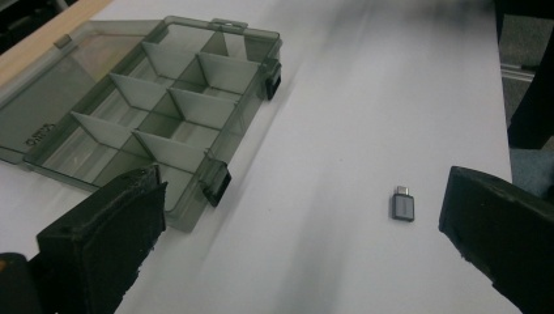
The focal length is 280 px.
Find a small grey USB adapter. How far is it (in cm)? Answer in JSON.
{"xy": [403, 199], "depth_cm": 21.0}
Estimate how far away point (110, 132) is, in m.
0.230
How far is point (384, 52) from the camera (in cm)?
31.4
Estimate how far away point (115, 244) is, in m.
0.063
